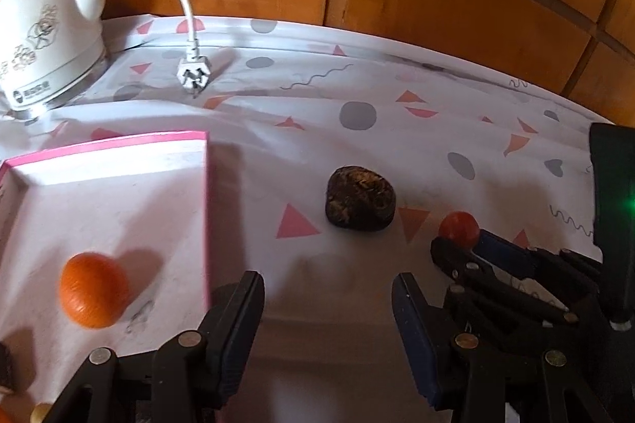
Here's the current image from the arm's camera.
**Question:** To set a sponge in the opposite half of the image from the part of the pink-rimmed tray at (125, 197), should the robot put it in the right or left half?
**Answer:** right

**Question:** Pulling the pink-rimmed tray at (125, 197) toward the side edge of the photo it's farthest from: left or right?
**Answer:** right

